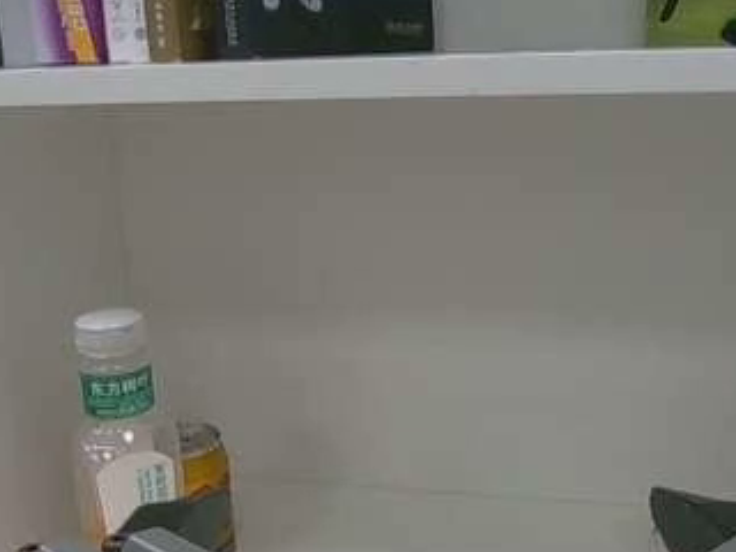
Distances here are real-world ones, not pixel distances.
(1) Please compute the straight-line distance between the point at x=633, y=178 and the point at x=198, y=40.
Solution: about 31.4 cm
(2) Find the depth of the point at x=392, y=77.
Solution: about 40.9 cm
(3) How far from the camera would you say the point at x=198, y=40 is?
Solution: about 48.6 cm
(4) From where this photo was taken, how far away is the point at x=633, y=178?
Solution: about 62.7 cm
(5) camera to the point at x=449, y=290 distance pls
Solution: about 68.0 cm
